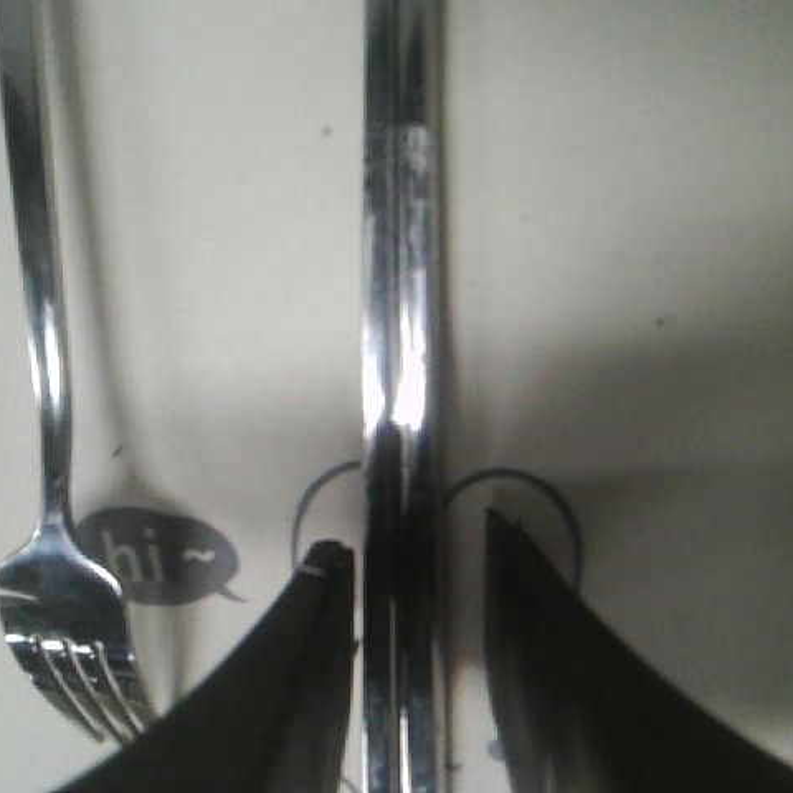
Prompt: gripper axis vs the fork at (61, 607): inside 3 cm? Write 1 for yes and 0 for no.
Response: 0

